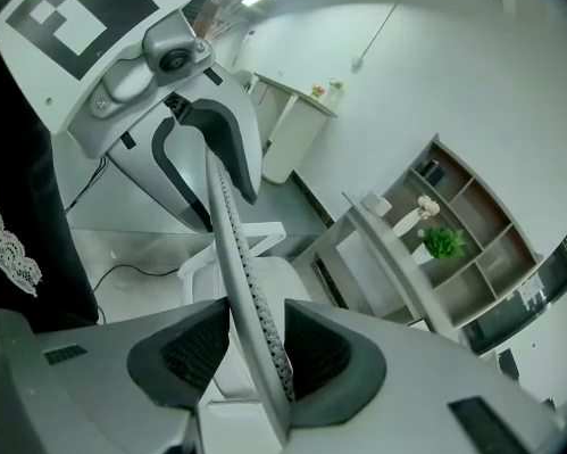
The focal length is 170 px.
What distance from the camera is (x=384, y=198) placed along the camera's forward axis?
105.7 cm

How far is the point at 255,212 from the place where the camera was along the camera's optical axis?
3.833ft

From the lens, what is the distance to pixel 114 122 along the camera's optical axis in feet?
0.192

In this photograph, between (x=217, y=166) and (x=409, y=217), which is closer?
(x=217, y=166)

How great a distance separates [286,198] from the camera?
1515mm

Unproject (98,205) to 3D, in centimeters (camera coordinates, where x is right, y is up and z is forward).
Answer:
(-82.8, 9.0, 50.6)

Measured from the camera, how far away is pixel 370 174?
1249mm

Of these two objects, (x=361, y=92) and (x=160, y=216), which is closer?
(x=160, y=216)

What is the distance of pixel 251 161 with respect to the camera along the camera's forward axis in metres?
0.121

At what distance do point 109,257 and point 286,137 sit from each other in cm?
148.0

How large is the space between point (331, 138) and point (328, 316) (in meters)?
1.715

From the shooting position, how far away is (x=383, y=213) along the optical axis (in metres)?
1.020

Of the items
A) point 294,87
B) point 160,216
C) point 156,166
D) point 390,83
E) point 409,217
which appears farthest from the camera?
point 294,87

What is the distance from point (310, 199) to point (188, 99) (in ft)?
5.350

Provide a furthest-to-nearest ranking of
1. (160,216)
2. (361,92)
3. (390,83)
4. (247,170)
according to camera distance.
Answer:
(361,92)
(390,83)
(160,216)
(247,170)

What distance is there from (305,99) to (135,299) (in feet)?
5.381

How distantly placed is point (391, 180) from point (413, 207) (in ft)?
0.819

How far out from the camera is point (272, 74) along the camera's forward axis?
1668 millimetres

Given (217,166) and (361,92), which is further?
(361,92)

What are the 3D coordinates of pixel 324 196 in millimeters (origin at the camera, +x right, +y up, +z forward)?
(382, 281, 1572)

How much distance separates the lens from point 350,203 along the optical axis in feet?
2.889

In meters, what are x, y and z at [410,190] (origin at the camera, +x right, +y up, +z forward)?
(0.857, 0.231, 1.025)

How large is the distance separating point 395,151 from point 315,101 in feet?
2.224
